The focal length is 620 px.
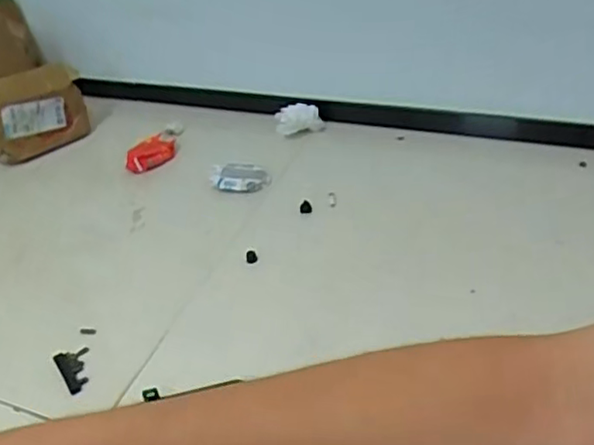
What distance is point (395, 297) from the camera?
89.6 centimetres

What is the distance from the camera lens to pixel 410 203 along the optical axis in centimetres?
113.8

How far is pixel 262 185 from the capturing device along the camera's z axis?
111.8 cm

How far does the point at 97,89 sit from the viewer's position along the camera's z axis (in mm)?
1346

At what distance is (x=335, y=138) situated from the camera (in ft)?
4.115

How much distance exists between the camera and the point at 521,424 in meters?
0.254

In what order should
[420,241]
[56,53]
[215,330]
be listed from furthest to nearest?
1. [56,53]
2. [420,241]
3. [215,330]

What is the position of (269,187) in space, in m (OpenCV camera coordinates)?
(-0.049, -0.063, 1.122)

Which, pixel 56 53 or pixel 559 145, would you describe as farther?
pixel 56 53

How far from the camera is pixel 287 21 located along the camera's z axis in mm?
798

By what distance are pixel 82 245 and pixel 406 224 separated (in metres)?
0.571

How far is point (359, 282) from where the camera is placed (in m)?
0.984

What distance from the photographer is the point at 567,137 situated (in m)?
1.127

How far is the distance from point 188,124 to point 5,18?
1.339ft

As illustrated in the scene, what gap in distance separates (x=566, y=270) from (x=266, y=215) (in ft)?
1.596

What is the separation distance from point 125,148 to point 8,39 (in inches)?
13.58

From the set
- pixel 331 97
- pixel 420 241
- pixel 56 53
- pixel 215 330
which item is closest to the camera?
pixel 215 330

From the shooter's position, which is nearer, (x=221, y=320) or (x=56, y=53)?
(x=221, y=320)

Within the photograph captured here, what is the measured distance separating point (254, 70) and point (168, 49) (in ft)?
0.624

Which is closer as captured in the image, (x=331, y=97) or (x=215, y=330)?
(x=215, y=330)

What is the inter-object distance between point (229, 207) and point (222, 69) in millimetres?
276

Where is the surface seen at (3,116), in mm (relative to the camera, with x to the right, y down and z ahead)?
(-549, -199, 1161)

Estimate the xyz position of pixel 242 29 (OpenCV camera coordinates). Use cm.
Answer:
(-8.2, -28.7, 92.1)
